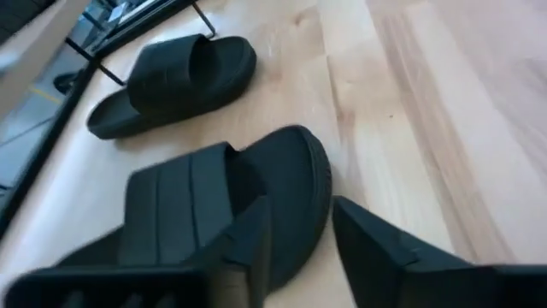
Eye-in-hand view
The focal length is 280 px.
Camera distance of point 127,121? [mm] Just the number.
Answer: 336
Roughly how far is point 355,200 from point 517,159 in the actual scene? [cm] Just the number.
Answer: 8.8
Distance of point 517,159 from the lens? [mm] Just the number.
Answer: 145
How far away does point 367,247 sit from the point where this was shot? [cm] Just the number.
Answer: 7.4
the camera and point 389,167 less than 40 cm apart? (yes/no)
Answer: yes
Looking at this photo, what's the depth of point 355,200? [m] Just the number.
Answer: 0.177
